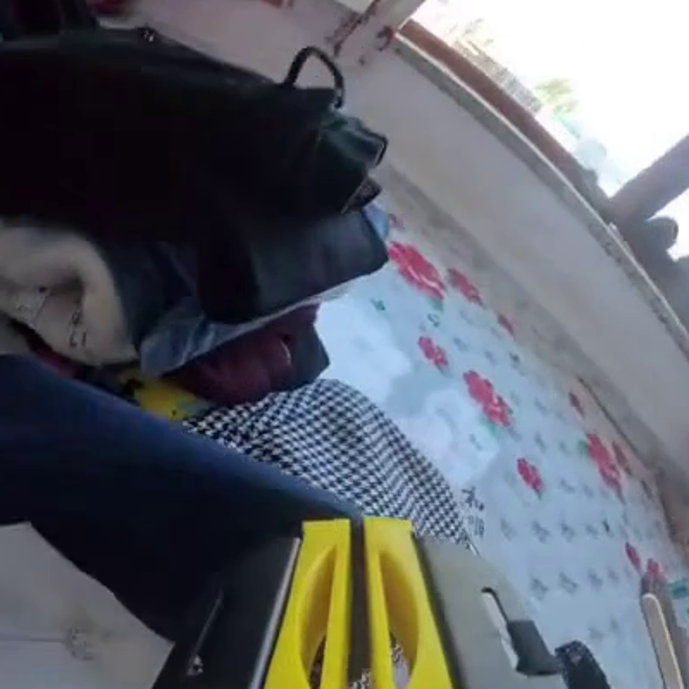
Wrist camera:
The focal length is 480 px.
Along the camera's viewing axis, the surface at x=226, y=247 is 10.6 inches out.
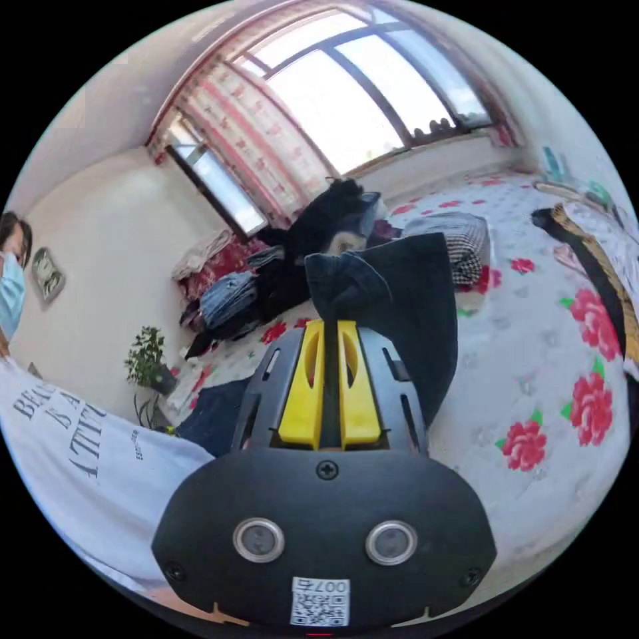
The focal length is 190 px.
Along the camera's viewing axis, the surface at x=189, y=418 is 22.7 inches out.
